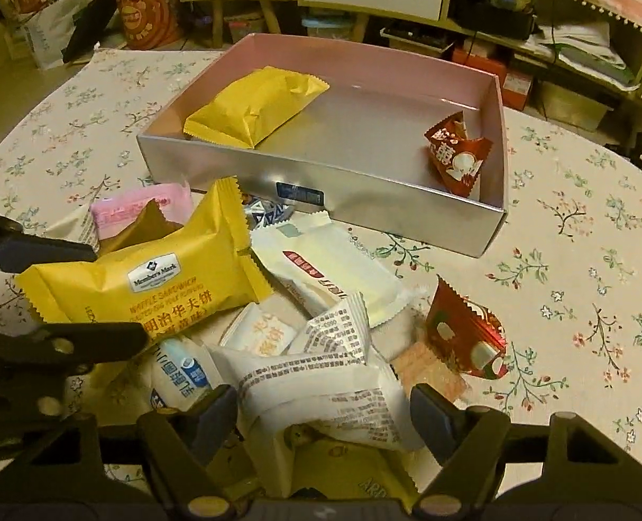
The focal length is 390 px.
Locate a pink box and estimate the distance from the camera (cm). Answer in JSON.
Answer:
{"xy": [321, 182], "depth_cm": 24.4}

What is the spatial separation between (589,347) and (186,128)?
13.53 inches

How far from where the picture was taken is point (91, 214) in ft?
0.75

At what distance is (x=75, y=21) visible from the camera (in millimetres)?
1156

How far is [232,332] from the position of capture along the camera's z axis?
7.83 inches

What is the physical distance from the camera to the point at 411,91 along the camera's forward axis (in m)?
0.37

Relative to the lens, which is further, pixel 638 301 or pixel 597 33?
pixel 597 33

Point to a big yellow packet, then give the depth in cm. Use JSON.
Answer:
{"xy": [147, 280], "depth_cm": 16.6}

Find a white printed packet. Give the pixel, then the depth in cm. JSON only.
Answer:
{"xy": [327, 391], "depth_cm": 12.9}

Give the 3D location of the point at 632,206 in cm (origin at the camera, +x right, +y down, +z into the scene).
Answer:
(30.5, -6.2, 29.5)

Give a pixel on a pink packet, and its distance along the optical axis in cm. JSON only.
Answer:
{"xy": [136, 208], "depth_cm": 24.5}

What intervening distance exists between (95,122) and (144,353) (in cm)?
31.3

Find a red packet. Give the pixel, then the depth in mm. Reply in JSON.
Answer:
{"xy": [456, 156], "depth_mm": 266}

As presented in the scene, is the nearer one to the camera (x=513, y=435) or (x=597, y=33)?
(x=513, y=435)

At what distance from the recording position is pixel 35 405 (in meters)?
0.08

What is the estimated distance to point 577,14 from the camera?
2.302 ft

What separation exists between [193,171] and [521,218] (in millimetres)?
247

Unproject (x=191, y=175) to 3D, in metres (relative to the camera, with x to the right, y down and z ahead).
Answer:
(-0.094, -0.063, 0.273)

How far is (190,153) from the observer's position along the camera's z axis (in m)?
0.26

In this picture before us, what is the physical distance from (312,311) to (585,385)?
17.7 centimetres

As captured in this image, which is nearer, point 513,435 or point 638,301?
point 513,435

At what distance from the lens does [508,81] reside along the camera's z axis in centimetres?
90.1
